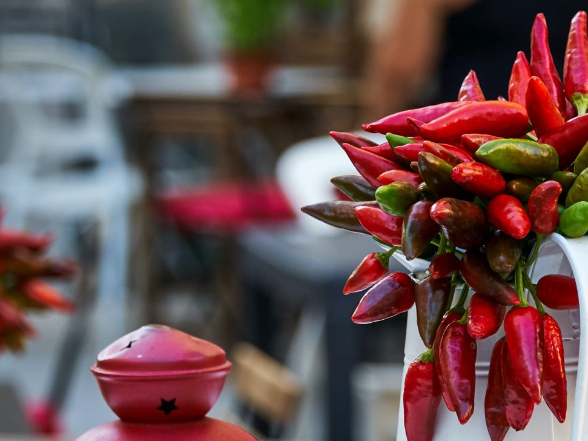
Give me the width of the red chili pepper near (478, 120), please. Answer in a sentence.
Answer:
The real width of the red chili pepper near (478, 120) is roughly 1.4 cm.
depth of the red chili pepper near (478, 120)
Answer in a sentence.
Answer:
The depth at the red chili pepper near (478, 120) is 112.1 cm.
